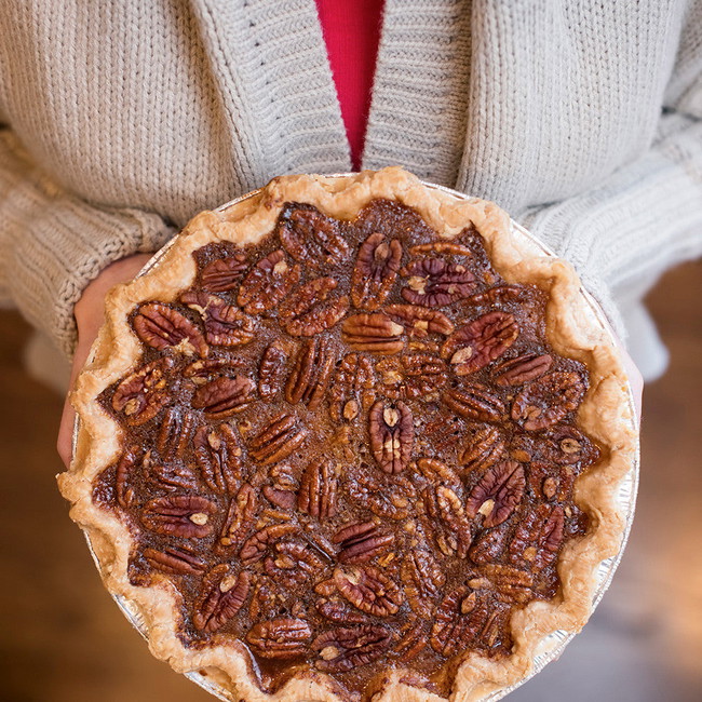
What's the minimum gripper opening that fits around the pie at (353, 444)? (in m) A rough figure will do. Best guess: 0.24 m.
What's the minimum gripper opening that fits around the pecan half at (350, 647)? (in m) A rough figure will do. Best guess: 0.02 m.
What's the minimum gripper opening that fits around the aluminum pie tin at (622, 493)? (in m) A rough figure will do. Best guess: 0.24 m.
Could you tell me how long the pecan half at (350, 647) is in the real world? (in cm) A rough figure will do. Estimated 3 cm.
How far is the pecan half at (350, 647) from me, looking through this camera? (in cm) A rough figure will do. The pecan half at (350, 647) sits about 47 cm away.
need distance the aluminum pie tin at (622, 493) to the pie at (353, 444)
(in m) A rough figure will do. Estimated: 0.12 m.
